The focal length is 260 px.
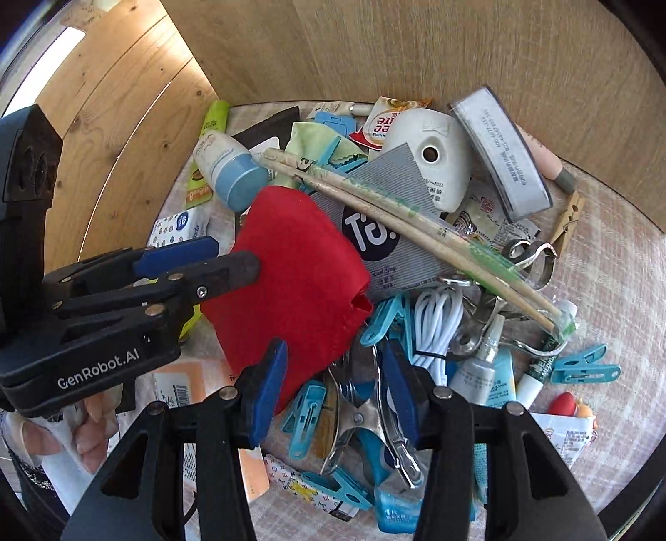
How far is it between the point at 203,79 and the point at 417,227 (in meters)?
0.34

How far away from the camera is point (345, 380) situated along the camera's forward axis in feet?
0.40

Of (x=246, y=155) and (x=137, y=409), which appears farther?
(x=137, y=409)

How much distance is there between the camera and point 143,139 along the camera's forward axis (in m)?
0.20

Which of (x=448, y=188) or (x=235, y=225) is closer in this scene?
(x=448, y=188)

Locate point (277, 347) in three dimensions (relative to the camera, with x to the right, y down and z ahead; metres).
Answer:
(-0.022, 0.028, 0.099)

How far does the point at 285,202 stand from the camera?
0.12 m

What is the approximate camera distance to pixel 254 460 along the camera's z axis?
132 millimetres

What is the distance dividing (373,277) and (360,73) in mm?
155

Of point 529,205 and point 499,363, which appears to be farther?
point 499,363

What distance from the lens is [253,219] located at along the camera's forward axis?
126 millimetres

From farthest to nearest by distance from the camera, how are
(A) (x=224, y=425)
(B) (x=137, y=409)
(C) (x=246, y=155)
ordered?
(B) (x=137, y=409), (C) (x=246, y=155), (A) (x=224, y=425)

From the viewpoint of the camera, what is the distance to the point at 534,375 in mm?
104

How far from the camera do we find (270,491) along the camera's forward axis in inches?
5.57

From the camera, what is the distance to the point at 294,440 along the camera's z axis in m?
0.13

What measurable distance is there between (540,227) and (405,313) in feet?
0.36

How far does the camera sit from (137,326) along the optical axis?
6.5 centimetres

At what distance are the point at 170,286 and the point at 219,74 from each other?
10.44 inches

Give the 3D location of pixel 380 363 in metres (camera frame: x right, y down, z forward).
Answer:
(0.022, 0.039, 0.111)

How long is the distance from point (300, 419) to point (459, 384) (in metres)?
0.09

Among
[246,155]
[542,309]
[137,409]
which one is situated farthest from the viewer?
[137,409]

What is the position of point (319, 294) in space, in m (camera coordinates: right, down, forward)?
(-0.005, 0.007, 0.105)

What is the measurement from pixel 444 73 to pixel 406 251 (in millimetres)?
127
